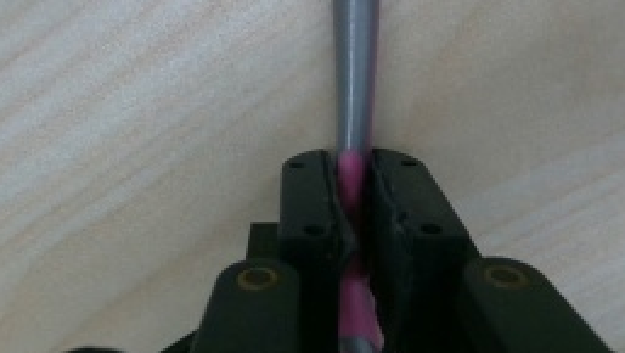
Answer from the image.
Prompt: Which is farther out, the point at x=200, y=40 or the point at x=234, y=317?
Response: It's the point at x=200, y=40.

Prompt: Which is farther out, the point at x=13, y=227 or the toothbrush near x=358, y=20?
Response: It's the point at x=13, y=227.

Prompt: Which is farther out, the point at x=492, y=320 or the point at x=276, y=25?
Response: It's the point at x=276, y=25.

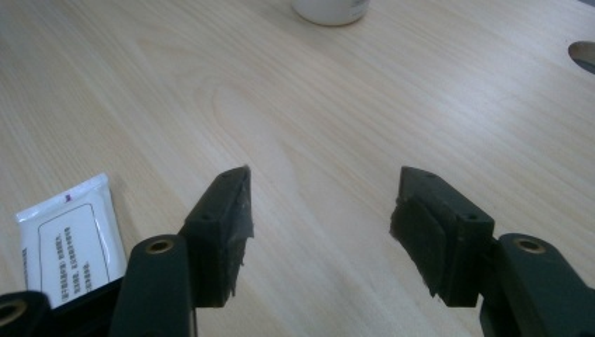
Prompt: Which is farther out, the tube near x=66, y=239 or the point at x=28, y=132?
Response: It's the point at x=28, y=132.

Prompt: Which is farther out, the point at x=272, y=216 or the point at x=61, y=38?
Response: It's the point at x=61, y=38.

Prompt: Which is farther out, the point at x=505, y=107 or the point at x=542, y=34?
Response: It's the point at x=542, y=34.

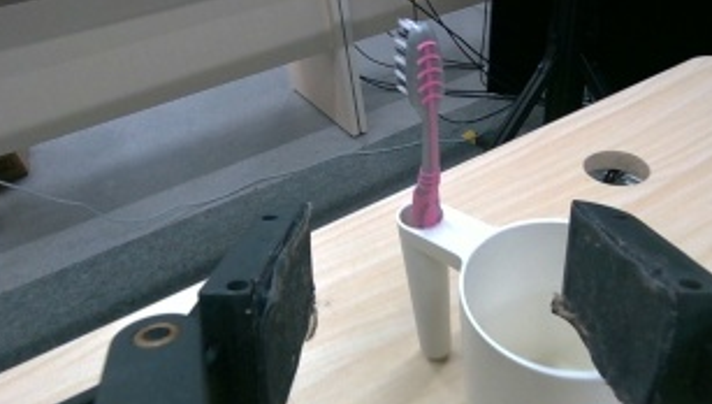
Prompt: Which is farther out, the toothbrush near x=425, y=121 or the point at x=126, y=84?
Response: It's the point at x=126, y=84.

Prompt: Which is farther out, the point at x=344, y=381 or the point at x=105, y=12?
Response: It's the point at x=105, y=12.

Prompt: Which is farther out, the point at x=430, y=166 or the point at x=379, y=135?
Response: It's the point at x=379, y=135.

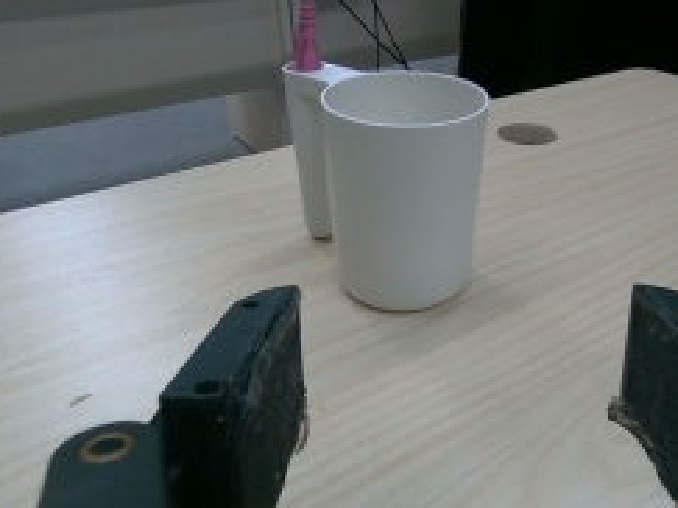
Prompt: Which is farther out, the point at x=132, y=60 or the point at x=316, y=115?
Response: It's the point at x=132, y=60.

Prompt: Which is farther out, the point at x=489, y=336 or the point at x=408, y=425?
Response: It's the point at x=489, y=336.

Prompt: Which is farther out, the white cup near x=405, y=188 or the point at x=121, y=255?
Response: It's the point at x=121, y=255.

